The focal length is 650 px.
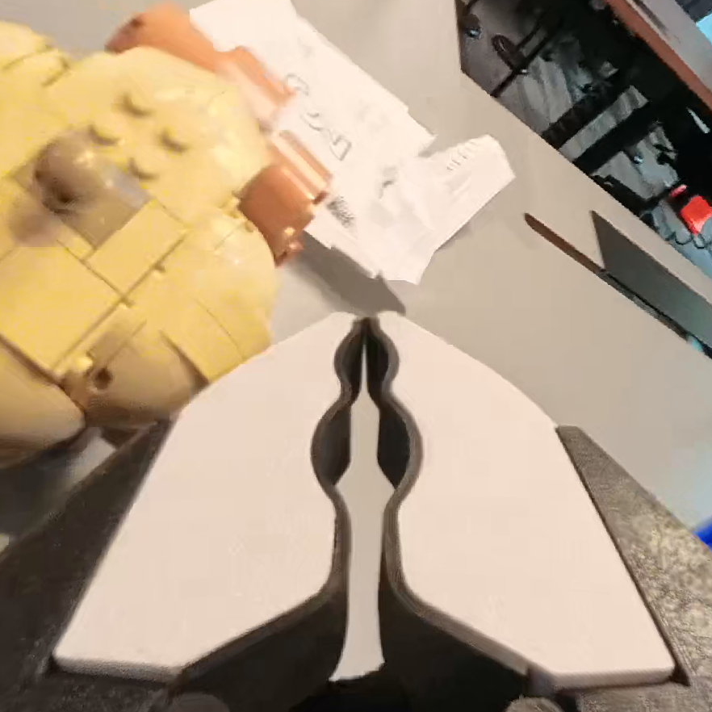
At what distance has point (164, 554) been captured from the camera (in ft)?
0.246

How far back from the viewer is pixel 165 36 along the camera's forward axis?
0.142 m

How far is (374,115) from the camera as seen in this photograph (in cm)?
31.1

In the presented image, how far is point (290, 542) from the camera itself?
77 millimetres

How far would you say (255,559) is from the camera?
7.5cm

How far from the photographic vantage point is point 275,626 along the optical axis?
0.067 meters

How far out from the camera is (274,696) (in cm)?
7.1

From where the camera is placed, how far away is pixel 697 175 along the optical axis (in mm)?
2395

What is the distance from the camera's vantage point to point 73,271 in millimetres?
99
